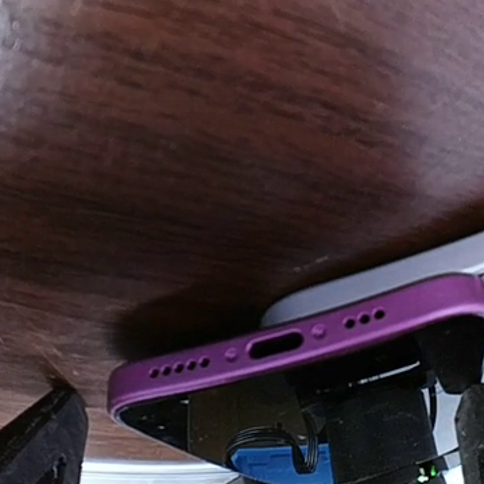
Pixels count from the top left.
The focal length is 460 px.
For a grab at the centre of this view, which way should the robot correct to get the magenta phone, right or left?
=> Right
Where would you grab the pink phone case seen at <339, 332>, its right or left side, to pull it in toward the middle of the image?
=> Left
